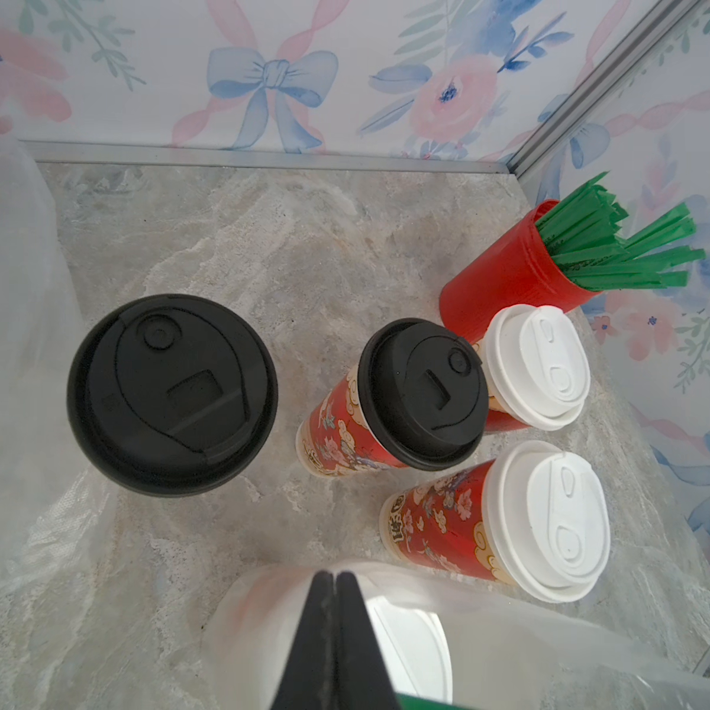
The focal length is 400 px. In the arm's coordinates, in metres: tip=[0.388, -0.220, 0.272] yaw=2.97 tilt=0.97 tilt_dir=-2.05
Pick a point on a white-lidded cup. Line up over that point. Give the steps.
White-lidded cup: pixel (536, 368)
Spot straight below the gripper: (207, 566)
Error right in the image ≈ 0.178 m
Error up in the image ≈ 0.114 m
Image right, in the arm's axes = (cos(yaw), sin(yaw)) = (cos(2.97), sin(2.97)) = (-0.985, 0.171)
Image up, in the arm's axes = (-sin(yaw), cos(yaw)) = (-0.171, -0.985)
Move = error right × image right + error up × image up = 0.178 × (-0.985, 0.171) + 0.114 × (-0.171, -0.985) = (-0.195, -0.082) m
Goal = tip + move = (0.388, -0.220) + (-0.195, -0.082) = (0.193, -0.302) m
Length of the move = √((-0.195)² + (-0.082)²) = 0.212 m
Lined up to begin with (within 0.02 m)? 0.212 ≥ 0.02, so no
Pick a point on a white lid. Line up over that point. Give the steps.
White lid: pixel (545, 506)
Spot straight below the gripper: (207, 566)
Error right in the image ≈ 0.161 m
Error up in the image ≈ 0.030 m
Image right, in the arm's axes = (cos(yaw), sin(yaw)) = (cos(2.97), sin(2.97)) = (-0.985, 0.171)
Image up, in the arm's axes = (-sin(yaw), cos(yaw)) = (-0.171, -0.985)
Move = error right × image right + error up × image up = 0.161 × (-0.985, 0.171) + 0.030 × (-0.171, -0.985) = (-0.164, -0.002) m
Goal = tip + move = (0.388, -0.220) + (-0.164, -0.002) = (0.224, -0.222) m
Length of the move = √((-0.164)² + (-0.002)²) = 0.164 m
Lined up to begin with (within 0.02 m)? 0.164 ≥ 0.02, so no
